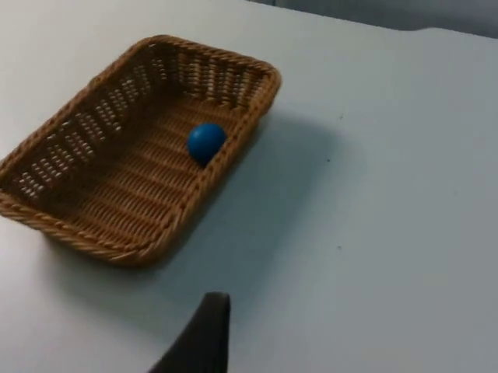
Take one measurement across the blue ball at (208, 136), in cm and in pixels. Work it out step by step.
Real size ≈ 4.4 cm
Edges: (192, 156), (218, 125)
Apparent size = √((218 - 192)² + (156 - 125)²) = 40 px
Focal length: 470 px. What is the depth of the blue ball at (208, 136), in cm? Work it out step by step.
Distance from the camera = focal length × real size / apparent size = 470 × 4.4 / 40 = 51.7 cm
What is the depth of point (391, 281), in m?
0.439
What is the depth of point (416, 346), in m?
0.398
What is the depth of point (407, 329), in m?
0.408
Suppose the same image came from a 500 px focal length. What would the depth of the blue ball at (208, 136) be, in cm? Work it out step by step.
Distance from the camera = focal length × real size / apparent size = 500 × 4.4 / 40 = 55.0 cm
